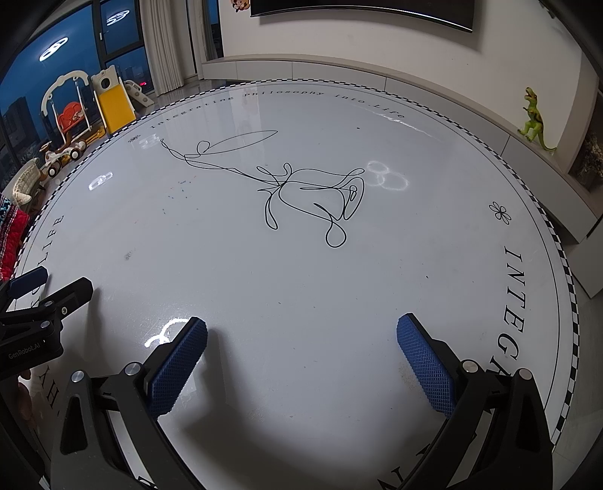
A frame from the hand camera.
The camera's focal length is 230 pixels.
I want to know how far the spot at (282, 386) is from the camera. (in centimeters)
Approx. 9.7 centimeters
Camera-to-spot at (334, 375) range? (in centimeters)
Approx. 10.0 centimeters
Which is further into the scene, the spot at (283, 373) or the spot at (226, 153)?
The spot at (226, 153)
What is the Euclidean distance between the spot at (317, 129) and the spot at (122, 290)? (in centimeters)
Approx. 25.8 centimeters
